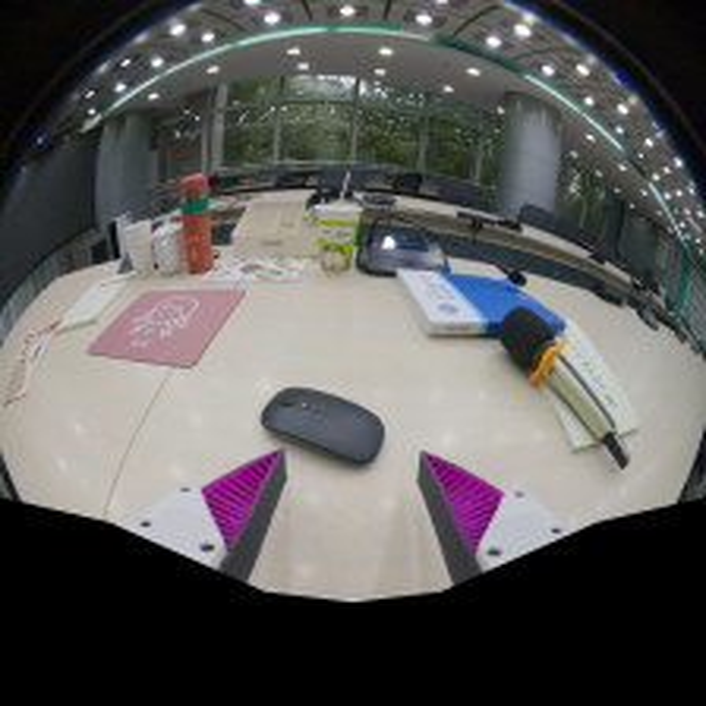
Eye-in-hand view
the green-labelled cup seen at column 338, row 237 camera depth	471 mm.
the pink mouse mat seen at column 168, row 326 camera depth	358 mm.
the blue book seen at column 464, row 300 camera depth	425 mm.
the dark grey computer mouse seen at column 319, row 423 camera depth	225 mm.
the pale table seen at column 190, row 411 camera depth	243 mm.
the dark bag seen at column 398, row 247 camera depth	574 mm.
